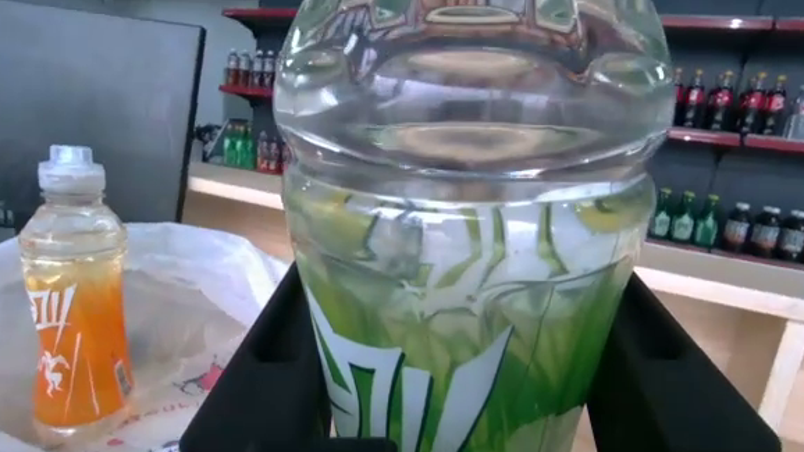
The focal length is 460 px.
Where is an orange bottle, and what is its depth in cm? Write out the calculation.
Pixel: (73, 312)
Opposite edges: (64, 145), (89, 429)
Apparent size = √((89 - 64)² + (429 - 145)²) = 285 px
Actual size ≈ 22.9 cm
Depth = focal length · actual size / apparent size = 460 · 22.9 / 285 = 37.0 cm
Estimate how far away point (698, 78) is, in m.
1.55
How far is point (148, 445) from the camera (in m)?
0.38
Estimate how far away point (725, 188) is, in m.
1.63
